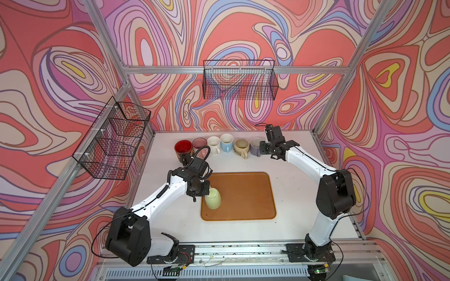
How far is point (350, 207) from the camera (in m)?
0.507
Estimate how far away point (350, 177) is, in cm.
49.8
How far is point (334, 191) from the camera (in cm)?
48.4
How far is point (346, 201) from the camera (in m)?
0.503
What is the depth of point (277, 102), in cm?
110.5
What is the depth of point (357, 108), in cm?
87.2
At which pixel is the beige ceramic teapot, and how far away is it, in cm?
(241, 145), 111.0 cm
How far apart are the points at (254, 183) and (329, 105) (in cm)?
68.7
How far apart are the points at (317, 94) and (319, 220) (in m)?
0.780
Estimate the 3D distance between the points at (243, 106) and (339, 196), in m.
0.782
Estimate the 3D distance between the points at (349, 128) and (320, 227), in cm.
60.8
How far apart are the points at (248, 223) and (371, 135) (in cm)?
70.6
